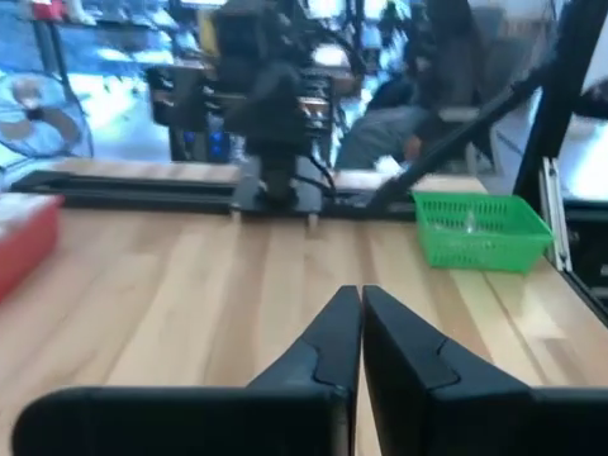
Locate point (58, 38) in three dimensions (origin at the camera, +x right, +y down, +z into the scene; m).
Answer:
(-2.176, -1.687, 3.767)

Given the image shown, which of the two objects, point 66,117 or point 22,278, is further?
point 66,117

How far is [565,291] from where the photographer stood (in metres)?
0.46

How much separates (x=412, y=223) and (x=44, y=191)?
53.7 centimetres

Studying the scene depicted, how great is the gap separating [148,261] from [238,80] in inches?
9.51

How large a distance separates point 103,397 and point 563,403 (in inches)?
1.50

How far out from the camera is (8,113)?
2.84m

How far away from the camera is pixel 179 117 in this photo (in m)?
0.37

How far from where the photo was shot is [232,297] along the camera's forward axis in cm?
44.3

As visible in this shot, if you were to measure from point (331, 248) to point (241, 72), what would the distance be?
24.4 cm

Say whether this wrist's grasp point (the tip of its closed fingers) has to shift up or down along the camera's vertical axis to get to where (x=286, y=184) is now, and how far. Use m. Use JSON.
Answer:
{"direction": "up", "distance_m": 0.081}

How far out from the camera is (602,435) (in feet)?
0.11

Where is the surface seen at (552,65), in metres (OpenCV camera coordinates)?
(0.313, -0.205, 0.495)

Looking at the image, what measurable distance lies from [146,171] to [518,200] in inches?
23.45

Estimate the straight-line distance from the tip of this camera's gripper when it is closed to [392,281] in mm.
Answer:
379

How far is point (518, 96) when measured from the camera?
519mm

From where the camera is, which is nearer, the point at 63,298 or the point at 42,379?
the point at 42,379

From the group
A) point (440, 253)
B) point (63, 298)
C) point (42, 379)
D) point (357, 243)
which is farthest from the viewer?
point (357, 243)

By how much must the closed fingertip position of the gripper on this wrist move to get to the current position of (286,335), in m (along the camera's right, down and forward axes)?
(-0.032, 0.083, 0.286)

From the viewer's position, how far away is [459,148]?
0.54 meters

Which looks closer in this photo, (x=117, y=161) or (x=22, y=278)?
(x=22, y=278)

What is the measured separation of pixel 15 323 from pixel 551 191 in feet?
2.11

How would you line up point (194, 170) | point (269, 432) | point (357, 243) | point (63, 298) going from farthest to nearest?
point (194, 170) → point (357, 243) → point (63, 298) → point (269, 432)

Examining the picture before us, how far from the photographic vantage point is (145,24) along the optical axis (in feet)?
12.05

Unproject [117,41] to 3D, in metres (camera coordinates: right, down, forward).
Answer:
(-1.661, -1.668, 3.751)

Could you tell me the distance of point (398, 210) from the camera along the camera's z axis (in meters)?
0.59

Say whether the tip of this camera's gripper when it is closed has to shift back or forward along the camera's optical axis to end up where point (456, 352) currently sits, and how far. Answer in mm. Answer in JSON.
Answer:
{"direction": "back", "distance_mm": 42}
